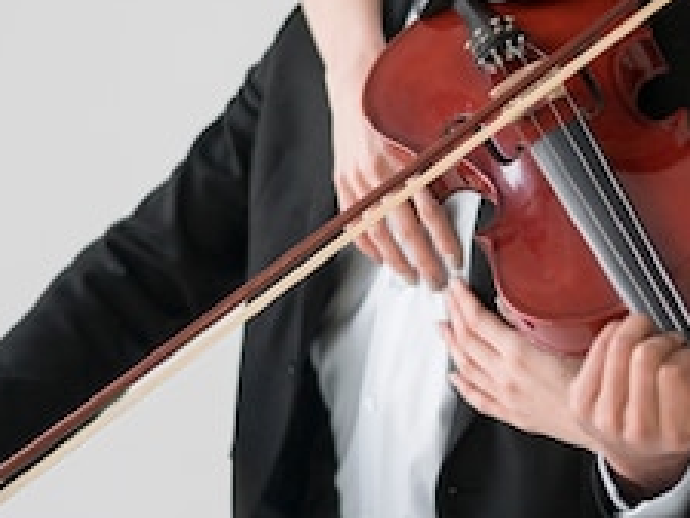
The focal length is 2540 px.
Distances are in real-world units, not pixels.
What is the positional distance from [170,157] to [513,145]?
5.58ft

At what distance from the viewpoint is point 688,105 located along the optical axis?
1.49 metres

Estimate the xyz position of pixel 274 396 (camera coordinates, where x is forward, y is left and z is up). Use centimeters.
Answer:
(163, 5, -9)

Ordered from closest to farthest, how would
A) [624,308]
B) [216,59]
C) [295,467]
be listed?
[624,308]
[295,467]
[216,59]

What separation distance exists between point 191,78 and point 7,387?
1.43m

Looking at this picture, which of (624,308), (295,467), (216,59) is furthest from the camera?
(216,59)

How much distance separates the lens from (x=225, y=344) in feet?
10.2

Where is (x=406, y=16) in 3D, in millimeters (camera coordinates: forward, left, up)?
(1650, -40, 157)

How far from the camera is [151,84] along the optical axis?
3083 mm

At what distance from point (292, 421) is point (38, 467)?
219 mm

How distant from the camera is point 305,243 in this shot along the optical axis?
1.45 meters

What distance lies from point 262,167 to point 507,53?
267 mm

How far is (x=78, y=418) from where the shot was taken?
1447 mm

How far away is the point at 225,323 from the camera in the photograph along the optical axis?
56.9 inches

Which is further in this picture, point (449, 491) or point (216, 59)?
point (216, 59)

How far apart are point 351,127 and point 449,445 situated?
201 millimetres

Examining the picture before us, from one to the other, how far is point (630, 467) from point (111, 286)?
494 millimetres

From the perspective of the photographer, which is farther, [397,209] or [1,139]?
[1,139]

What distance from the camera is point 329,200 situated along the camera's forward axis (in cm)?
160

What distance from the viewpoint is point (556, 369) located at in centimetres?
135

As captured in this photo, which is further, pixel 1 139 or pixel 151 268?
pixel 1 139

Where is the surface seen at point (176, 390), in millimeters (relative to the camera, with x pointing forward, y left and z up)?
(3129, 208, -162)

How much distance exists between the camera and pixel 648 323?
128cm
